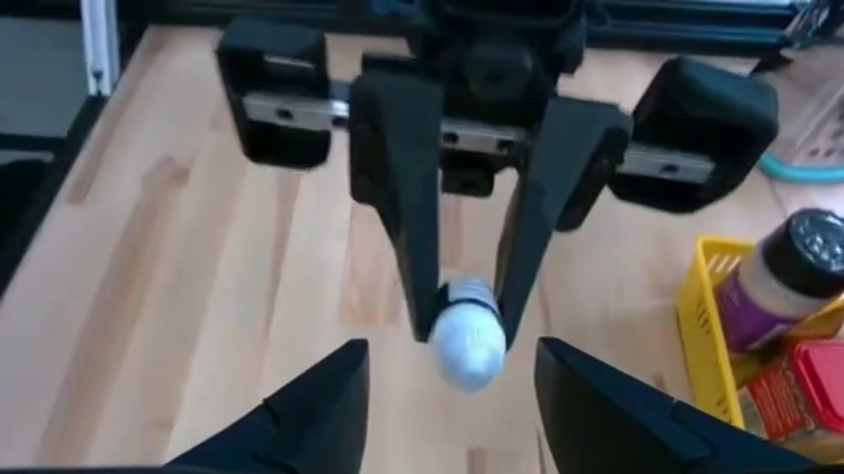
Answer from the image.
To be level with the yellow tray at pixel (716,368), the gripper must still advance sixteen centimetres.
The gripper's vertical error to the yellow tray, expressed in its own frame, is nine centimetres down.
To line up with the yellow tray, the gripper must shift right.
